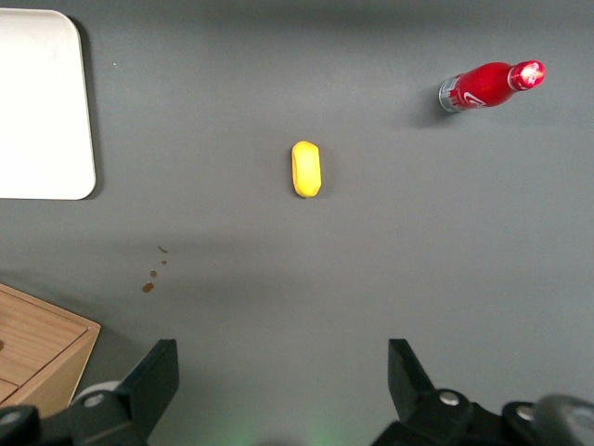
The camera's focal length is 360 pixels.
Prompt: What's the distance to the spot at (x=337, y=95) from the camera position?
A. 14 inches
B. 9 inches
C. 21 inches
Response: C

Prompt: How much farther from the camera is the spot at (x=228, y=177) than the spot at (x=412, y=377)?
A. 18 inches
B. 44 inches
C. 28 inches
D. 69 inches
Response: A

Prompt: am i right that the spot at (x=142, y=355) is further from camera than the spot at (x=447, y=25)
A. Yes
B. No
Response: A

